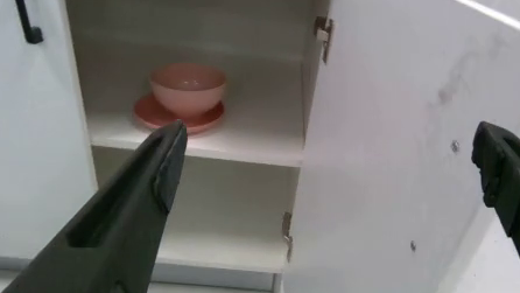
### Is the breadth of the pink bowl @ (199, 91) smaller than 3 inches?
no

